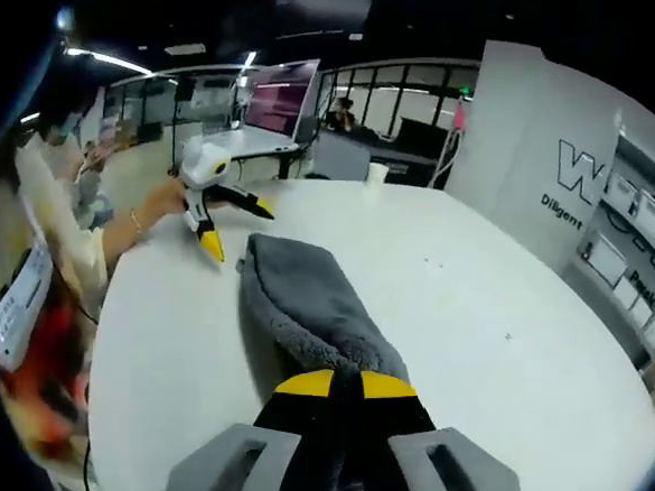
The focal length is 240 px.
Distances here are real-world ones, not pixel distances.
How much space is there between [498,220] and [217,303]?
1309 mm

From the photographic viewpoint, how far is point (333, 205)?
61.1 centimetres

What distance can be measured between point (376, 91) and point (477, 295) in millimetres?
5022

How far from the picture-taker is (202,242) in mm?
287

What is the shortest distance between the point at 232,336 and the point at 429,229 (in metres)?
0.683

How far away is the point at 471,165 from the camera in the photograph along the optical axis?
1.107 meters

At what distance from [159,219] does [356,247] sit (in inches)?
14.43

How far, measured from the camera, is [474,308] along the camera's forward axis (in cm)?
41.0

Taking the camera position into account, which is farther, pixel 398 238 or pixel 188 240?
pixel 398 238

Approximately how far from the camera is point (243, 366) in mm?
199

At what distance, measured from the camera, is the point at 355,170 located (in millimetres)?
2225

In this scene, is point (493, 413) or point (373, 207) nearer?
point (493, 413)

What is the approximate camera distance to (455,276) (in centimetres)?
50.2

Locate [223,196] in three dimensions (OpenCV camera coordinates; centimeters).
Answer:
(-16.3, -7.8, 34.3)

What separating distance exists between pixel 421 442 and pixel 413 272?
0.429 meters

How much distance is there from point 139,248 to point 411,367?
0.412 meters

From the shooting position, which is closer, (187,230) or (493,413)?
(493,413)

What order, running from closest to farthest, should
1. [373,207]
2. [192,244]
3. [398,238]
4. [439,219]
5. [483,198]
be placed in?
[192,244] < [398,238] < [373,207] < [439,219] < [483,198]

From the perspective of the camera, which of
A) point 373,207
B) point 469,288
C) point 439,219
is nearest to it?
point 469,288

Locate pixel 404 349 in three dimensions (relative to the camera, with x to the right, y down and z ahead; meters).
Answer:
(0.100, 0.134, 0.276)

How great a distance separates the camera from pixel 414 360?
263mm

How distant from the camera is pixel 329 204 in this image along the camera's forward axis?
24.24 inches

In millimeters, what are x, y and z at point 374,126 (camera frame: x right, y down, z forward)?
(937, -2481, 4397)
